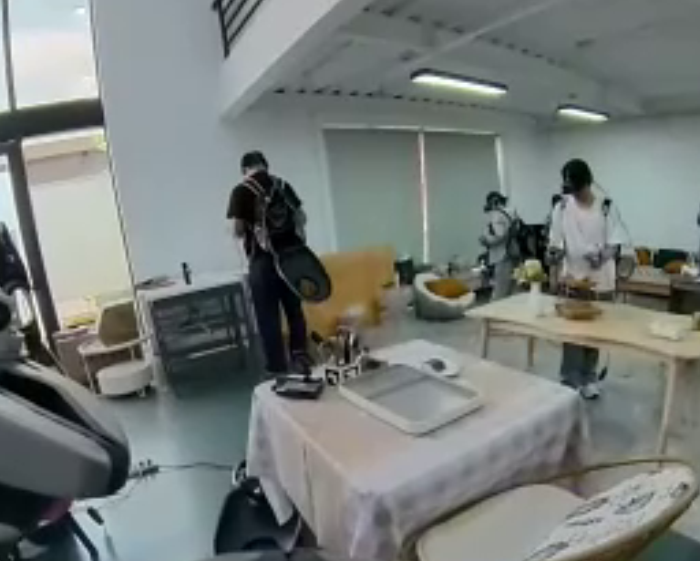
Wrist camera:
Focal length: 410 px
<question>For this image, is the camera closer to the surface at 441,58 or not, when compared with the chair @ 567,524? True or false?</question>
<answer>false</answer>
